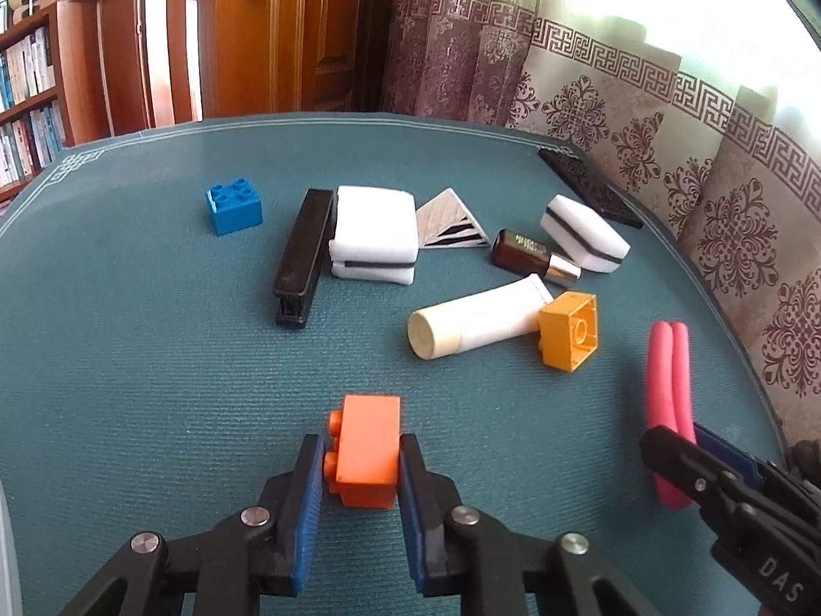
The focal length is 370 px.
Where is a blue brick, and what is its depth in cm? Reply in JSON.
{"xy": [233, 206], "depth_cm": 20.5}
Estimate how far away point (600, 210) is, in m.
0.30
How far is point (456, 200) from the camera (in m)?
0.21
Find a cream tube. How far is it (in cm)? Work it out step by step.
Position in the image: (507, 311)
Endpoints: (473, 295), (488, 344)
Size in pixels = √((488 − 473)² + (344 − 295)²) = 51 px
Physical size ≈ 2.5 cm
Depth = focal length × physical size ÷ size in pixels = 370 × 2.5 ÷ 51 = 18.1 cm
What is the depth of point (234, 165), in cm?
28.7
